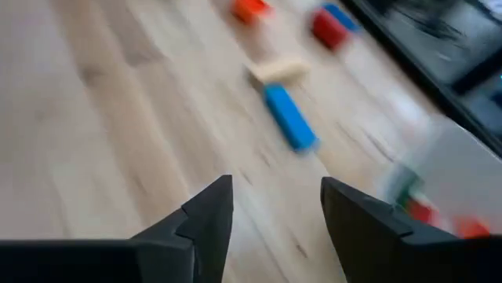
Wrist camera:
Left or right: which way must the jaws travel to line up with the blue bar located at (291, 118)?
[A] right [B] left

A

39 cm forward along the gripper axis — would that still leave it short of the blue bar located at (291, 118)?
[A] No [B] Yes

A

